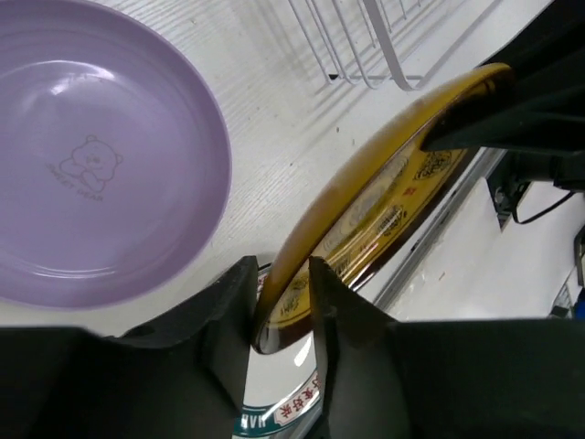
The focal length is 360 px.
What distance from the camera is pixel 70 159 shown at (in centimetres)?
24.2

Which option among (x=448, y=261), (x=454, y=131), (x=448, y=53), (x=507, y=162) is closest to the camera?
(x=454, y=131)

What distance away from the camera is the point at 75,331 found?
0.035 metres

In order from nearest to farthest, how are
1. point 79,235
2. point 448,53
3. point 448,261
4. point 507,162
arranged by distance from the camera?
1. point 79,235
2. point 448,53
3. point 448,261
4. point 507,162

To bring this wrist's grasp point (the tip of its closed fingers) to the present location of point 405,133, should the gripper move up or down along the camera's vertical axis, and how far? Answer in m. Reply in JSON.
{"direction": "up", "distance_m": 0.046}

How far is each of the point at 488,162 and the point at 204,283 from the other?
0.505m

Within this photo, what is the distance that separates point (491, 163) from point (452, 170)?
18.04 inches

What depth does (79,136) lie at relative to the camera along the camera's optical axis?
0.796 feet

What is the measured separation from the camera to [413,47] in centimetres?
43.2

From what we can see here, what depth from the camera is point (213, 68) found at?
293mm

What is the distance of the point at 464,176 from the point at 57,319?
1.776 ft

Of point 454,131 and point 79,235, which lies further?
point 79,235

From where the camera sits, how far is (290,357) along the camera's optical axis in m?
0.378

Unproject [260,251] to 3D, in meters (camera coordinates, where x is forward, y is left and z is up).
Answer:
(0.348, 0.034, -0.026)

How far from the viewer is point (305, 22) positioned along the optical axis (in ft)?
1.112

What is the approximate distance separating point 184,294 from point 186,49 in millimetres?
199

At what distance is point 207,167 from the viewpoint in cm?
29.2

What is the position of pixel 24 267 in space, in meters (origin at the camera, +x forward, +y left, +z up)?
(0.228, 0.175, -0.028)

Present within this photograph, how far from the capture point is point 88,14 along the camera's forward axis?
0.222m

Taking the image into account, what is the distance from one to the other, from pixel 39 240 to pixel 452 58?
20.30 inches

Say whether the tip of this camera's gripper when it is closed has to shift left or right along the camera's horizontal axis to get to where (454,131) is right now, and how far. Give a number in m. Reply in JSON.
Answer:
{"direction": "right", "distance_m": 0.072}

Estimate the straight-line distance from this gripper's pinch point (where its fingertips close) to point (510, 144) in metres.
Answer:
0.119

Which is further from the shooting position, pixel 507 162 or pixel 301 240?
pixel 507 162

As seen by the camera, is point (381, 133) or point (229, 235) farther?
point (229, 235)

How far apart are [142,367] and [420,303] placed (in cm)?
52.5

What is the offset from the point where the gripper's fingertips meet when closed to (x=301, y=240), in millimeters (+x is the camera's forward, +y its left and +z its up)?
(-28, -8, 11)

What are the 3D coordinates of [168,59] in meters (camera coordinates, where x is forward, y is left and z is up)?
(0.256, 0.091, 0.118)
